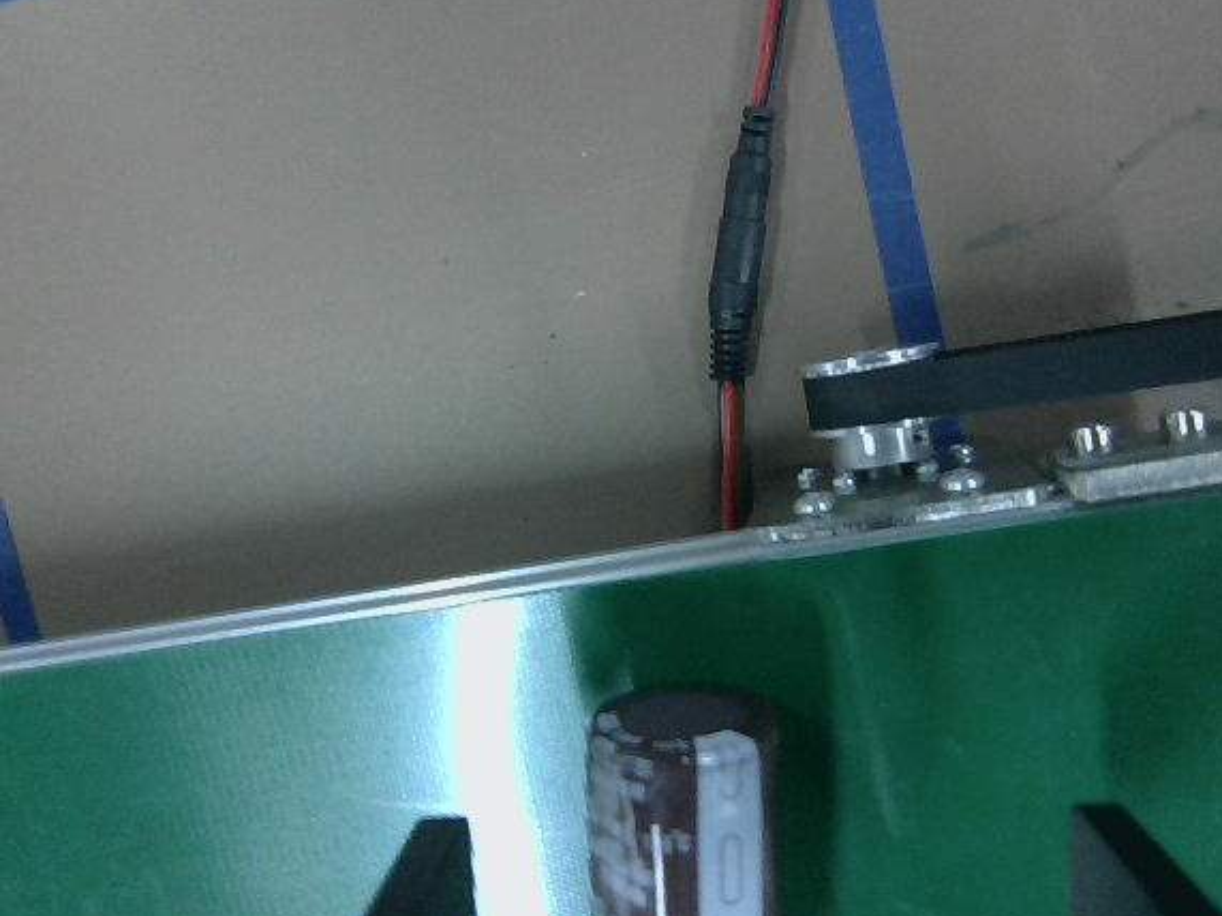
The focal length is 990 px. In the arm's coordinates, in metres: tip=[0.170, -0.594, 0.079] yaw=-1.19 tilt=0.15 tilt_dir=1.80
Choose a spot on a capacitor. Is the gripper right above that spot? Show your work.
Capacitor: pixel (681, 756)
Going straight down, the gripper lands at: (764, 831)
Offset right in the image ≈ -0.012 m
Offset up in the image ≈ 0.015 m
Image right, in the arm's axes = (cos(yaw), sin(yaw)) = (cos(-1.19), sin(-1.19)) = (0.372, -0.928)
Image up, in the arm's axes = (-sin(yaw), cos(yaw)) = (0.928, 0.372)
Move = offset right · image right + offset up · image up = -0.012 · (0.372, -0.928) + 0.015 · (0.928, 0.372) = (0.009, 0.017) m
New position = tip + move = (0.170, -0.594) + (0.009, 0.017) = (0.179, -0.577) m
Distance to move = √(0.009² + 0.017²) = 0.019 m
Lined up (within 0.02 m)? 0.019 < 0.02, so yes
